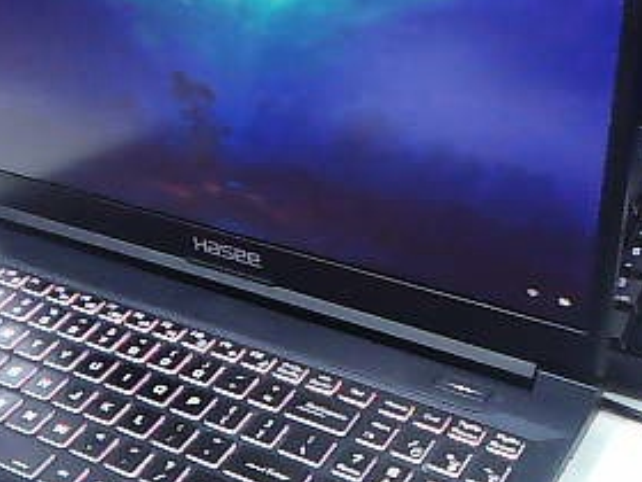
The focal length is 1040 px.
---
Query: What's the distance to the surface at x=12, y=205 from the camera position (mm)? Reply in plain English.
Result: Roughly 559 millimetres from the viewpoint.
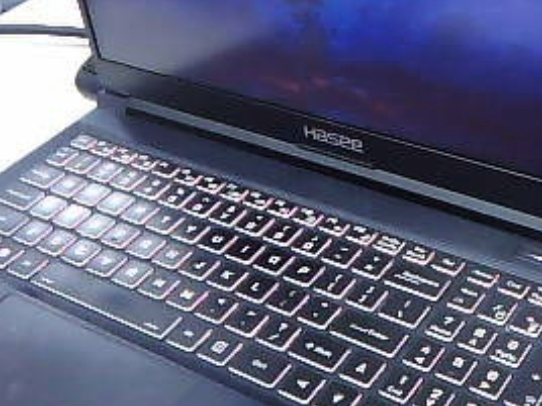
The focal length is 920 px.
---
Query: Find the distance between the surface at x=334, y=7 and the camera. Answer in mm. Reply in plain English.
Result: It's 442 millimetres away.
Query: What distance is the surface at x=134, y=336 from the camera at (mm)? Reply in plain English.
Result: It's roughly 430 millimetres from the lens.
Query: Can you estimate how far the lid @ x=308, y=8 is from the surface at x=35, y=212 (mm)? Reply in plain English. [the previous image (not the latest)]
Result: Estimated: 219 millimetres.
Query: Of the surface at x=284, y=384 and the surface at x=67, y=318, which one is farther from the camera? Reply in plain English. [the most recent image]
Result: The surface at x=67, y=318 is further.
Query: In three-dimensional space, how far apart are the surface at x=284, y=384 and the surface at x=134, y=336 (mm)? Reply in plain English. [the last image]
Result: Looks like 80 millimetres.
